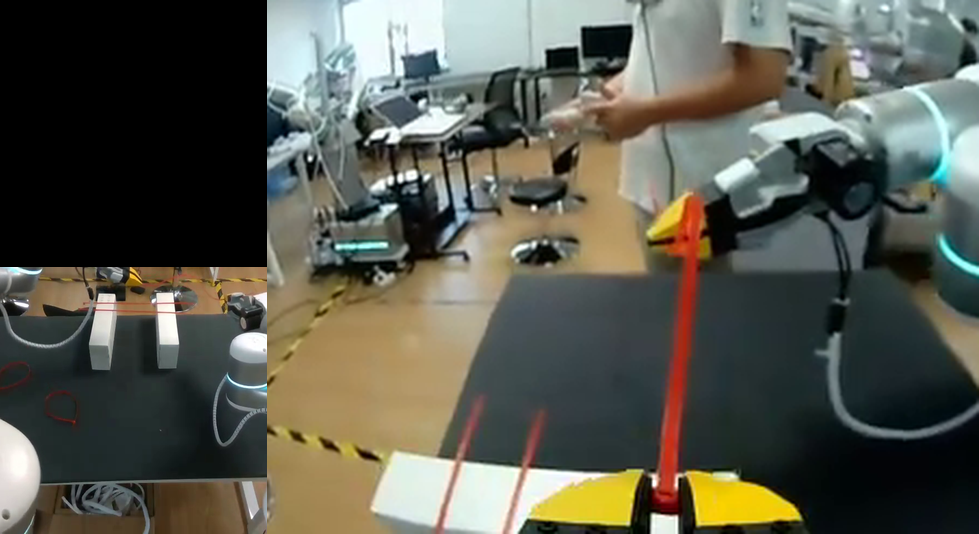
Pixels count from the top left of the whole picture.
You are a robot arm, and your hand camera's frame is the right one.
is the spot at (584, 5) more distant from the lens than the spot at (835, 294)
Answer:
Yes.
distance from camera to the spot at (664, 275)? Answer in centimeters. No need to be exact.
Answer:
Around 76cm.
I want to know how far the spot at (514, 150) is from the spot at (664, 275). Answer in centimeters. No need to be exact.
Answer:
Around 390cm.
How far off is the spot at (527, 472) from whoever took this picture? Answer in centimeters. No need to be exact.
Answer:
Around 32cm.
Distance of the spot at (726, 296) from the lens? Answer in centimeters. No need to be exact.
Answer:
Around 70cm.
Okay, the spot at (378, 324) versus the spot at (514, 150): which one's closer to the camera?
Answer:
The spot at (378, 324).
